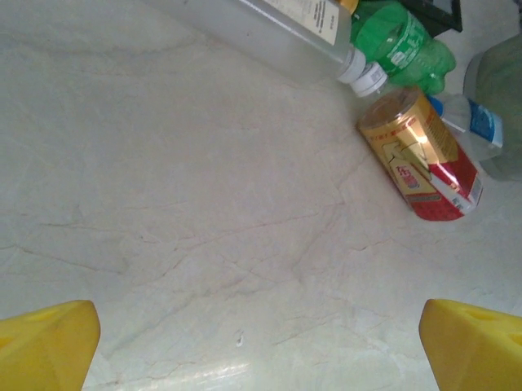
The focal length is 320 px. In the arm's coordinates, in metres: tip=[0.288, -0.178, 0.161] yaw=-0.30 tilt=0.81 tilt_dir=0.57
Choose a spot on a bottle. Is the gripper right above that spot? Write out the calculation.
Bottle: at (299, 37)
Where the gripper would land: (136, 275)
Offset right in the image ≈ 0.091 m
Offset up in the image ≈ 0.166 m
Image right, in the arm's axes = (cos(yaw), sin(yaw)) = (cos(-0.30), sin(-0.30)) = (0.955, -0.296)
Image up, in the arm's axes = (-sin(yaw), cos(yaw)) = (0.296, 0.955)
Move = offset right × image right + offset up × image up = 0.091 × (0.955, -0.296) + 0.166 × (0.296, 0.955) = (0.136, 0.132) m
Target = tip + move = (0.288, -0.178) + (0.136, 0.132) = (0.424, -0.046) m
Distance to move = √(0.136² + 0.132²) = 0.190 m
Lined up (within 0.02 m)? 0.190 ≥ 0.02, so no
